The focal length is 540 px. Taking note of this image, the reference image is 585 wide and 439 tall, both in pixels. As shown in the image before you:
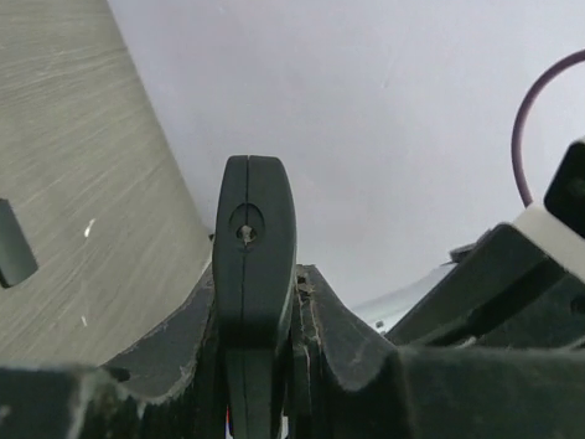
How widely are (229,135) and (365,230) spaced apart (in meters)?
0.247

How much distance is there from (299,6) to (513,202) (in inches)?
16.38

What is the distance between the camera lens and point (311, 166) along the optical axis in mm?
784

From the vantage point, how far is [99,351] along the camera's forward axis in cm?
43.7

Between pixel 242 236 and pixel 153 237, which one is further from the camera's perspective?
pixel 153 237

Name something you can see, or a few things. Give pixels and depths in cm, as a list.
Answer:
- black remote (252, 232): 9.0 cm

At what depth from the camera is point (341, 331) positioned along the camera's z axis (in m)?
0.094

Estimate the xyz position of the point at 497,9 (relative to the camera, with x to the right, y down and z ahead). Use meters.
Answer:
(0.267, -0.274, 0.696)

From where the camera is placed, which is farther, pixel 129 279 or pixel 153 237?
pixel 153 237

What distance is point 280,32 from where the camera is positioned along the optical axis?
0.716 metres

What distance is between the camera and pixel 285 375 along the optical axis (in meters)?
0.101

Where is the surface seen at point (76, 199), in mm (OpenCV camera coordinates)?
(-193, -18, 470)

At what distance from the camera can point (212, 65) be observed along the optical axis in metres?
0.733

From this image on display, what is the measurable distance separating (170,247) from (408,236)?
0.367 m

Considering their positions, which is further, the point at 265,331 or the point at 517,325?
the point at 517,325

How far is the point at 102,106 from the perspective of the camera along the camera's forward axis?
0.575m

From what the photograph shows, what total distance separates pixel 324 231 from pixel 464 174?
0.723ft

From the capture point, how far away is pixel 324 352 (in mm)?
83
